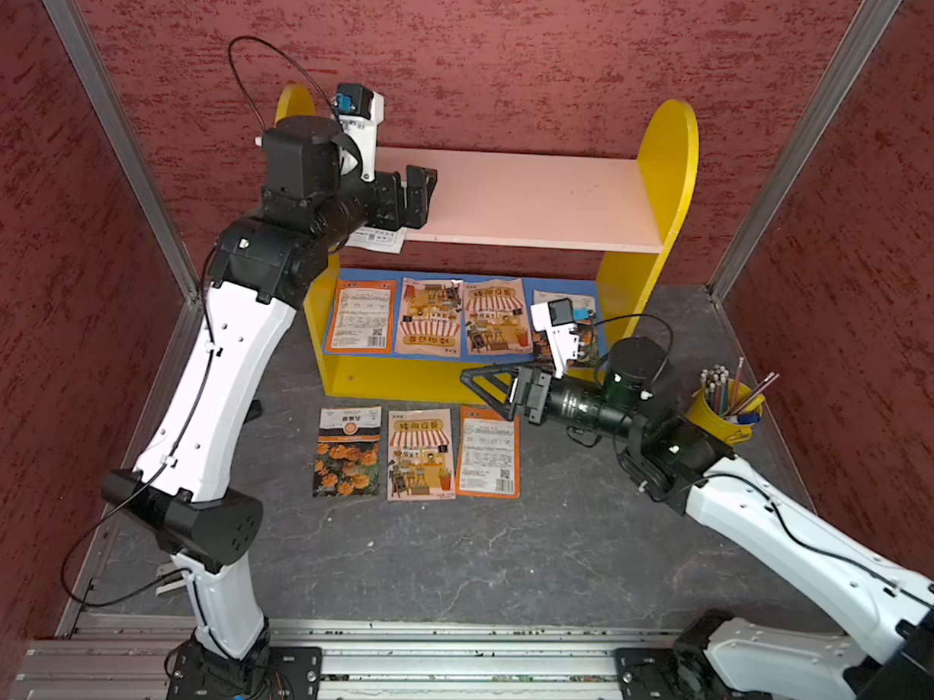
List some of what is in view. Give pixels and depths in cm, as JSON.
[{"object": "pink shop seed bag", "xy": [419, 441], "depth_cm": 98.4}]
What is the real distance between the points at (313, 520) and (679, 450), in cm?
58.7
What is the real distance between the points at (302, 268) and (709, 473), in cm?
42.8
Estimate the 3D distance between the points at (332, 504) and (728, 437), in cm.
66.2
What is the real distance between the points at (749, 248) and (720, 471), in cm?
80.4
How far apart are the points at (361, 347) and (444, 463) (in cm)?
24.9
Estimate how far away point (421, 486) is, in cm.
93.2
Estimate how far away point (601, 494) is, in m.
0.930
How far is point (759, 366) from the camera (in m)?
1.140
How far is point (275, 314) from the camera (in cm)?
47.2
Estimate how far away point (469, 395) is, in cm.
63.4
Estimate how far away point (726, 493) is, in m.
0.513
